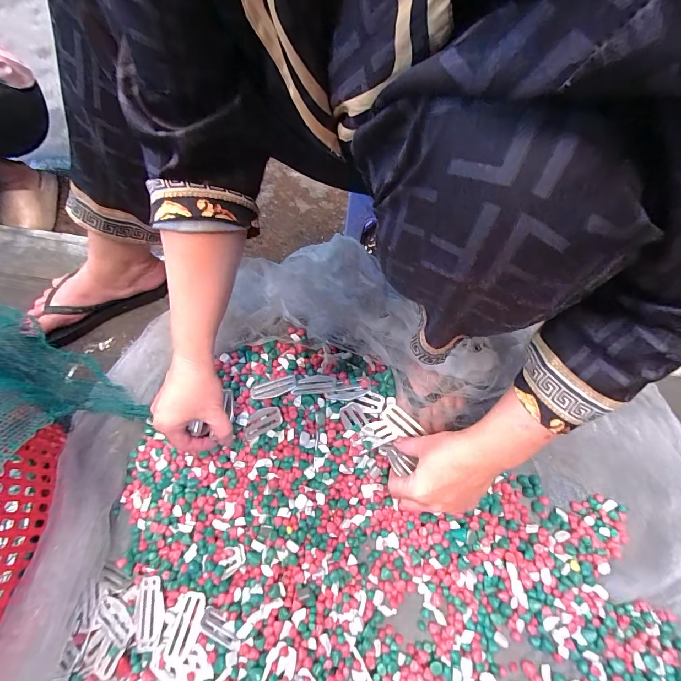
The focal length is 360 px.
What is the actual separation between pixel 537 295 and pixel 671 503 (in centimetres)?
38.3

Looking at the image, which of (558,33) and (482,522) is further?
(482,522)

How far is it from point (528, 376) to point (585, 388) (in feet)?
0.14

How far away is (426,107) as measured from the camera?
150mm

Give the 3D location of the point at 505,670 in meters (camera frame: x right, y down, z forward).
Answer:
(0.170, 0.340, 0.372)

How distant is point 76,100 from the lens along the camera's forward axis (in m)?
0.34

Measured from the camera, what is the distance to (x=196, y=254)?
331 mm

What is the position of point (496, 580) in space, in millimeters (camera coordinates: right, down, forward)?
(171, 263, 397)

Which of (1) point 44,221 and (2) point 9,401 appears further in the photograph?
(1) point 44,221

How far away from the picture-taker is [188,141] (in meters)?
0.27

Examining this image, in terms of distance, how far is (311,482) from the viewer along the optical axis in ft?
1.42

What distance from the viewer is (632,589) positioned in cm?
37.9

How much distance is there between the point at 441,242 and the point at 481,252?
20mm

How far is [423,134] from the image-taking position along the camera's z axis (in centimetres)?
15.6

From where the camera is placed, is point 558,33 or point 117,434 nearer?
point 558,33

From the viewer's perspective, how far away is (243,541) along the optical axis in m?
0.43

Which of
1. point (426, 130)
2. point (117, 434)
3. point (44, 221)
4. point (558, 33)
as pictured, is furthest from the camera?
point (44, 221)

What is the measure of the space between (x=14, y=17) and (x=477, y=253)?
2.01m

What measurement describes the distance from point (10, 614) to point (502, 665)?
1.618ft

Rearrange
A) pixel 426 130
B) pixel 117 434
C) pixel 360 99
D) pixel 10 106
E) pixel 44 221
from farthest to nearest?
pixel 44 221
pixel 10 106
pixel 117 434
pixel 360 99
pixel 426 130

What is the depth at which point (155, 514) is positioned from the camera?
44.0 centimetres

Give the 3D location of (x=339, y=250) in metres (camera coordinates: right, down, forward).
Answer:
(-0.002, -0.121, 0.484)

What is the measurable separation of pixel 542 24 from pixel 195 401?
1.235ft
